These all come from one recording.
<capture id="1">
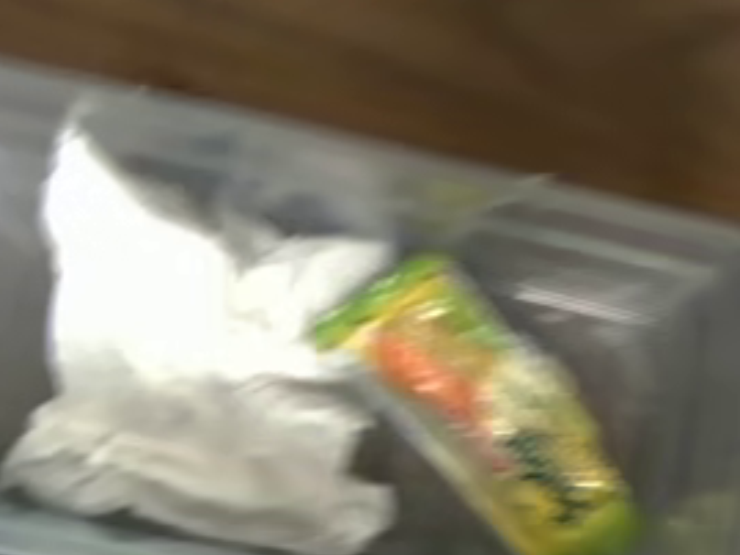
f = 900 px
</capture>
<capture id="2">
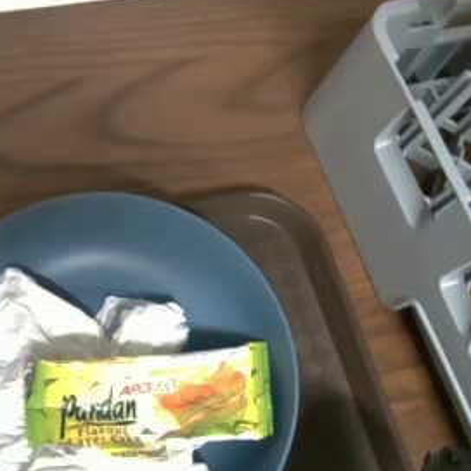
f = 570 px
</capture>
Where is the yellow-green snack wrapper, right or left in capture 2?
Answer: left
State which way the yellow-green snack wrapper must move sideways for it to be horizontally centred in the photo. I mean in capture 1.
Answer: left
